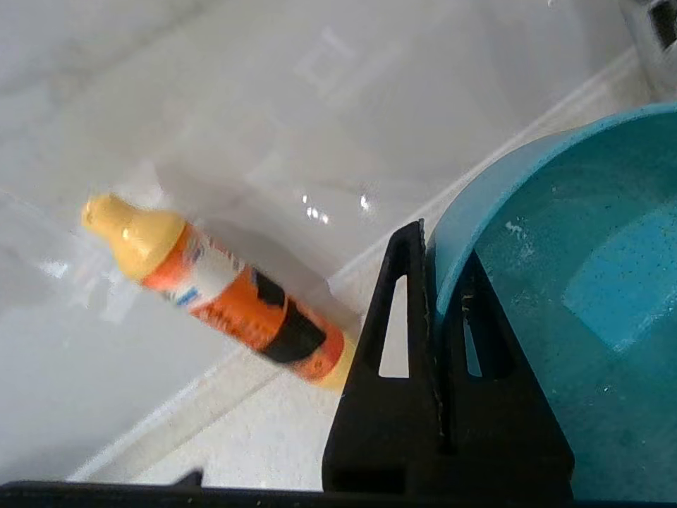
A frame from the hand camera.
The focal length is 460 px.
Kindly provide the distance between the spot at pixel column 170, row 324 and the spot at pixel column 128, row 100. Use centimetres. 21.7
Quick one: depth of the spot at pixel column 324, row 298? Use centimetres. 44.5
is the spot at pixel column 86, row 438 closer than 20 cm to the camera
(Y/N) N
